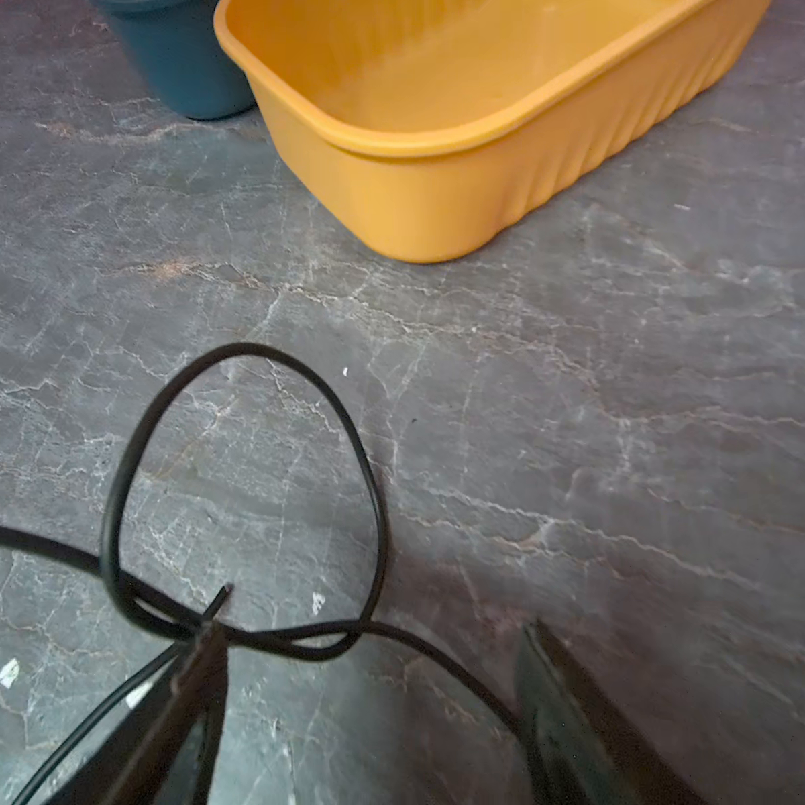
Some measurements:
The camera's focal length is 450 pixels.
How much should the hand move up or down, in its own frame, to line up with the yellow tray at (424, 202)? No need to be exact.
up 7 cm
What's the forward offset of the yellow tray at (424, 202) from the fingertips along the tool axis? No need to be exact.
11 cm
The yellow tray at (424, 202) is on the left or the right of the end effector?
right
